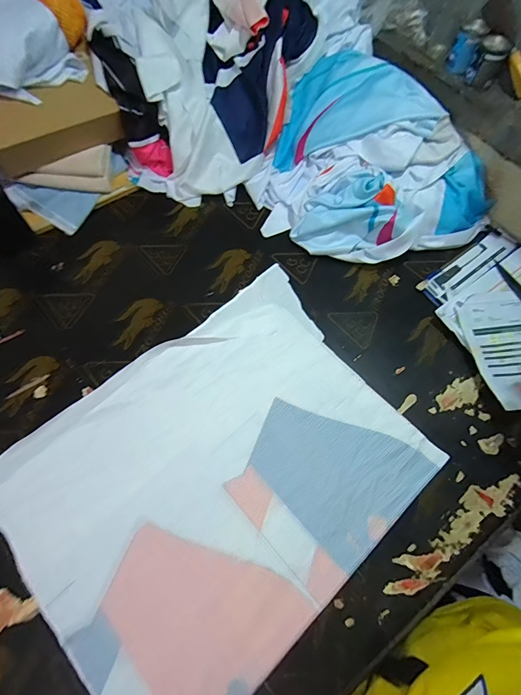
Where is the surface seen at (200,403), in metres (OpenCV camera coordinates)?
(-0.095, 0.090, 0.583)

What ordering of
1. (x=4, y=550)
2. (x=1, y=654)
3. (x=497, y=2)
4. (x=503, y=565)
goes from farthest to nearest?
(x=503, y=565), (x=497, y=2), (x=4, y=550), (x=1, y=654)

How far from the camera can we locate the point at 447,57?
69.1 centimetres

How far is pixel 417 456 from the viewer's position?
1.812 ft

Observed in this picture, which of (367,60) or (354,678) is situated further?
(367,60)

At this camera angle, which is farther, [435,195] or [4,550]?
[435,195]

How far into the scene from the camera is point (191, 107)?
70.8 cm

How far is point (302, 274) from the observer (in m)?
0.698

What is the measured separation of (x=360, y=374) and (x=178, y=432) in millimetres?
309

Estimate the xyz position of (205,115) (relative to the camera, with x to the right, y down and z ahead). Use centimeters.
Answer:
(-10.7, -45.3, 71.3)

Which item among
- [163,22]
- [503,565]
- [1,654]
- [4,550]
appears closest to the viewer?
[1,654]

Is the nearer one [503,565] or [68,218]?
[68,218]

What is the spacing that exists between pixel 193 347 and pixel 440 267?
0.497m

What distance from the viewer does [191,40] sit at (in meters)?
0.719

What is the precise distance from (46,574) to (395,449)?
512 millimetres

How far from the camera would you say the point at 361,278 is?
27.69 inches

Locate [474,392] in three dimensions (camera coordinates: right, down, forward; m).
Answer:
(0.354, 0.075, 0.605)

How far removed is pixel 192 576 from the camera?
1.602ft

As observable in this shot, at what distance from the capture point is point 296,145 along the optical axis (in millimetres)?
747

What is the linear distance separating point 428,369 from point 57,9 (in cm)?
89.2

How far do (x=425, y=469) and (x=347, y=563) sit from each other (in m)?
0.177

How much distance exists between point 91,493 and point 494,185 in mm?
893

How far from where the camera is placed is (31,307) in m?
0.650
